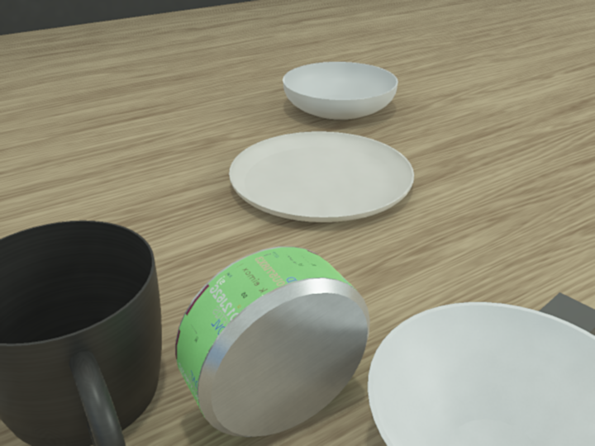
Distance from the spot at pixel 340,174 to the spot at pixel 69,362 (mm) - 299 mm
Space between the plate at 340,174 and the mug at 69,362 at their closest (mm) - 136 mm
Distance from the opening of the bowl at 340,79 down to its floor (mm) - 29 mm
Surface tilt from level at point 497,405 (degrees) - 41 deg
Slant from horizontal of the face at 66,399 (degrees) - 85 deg
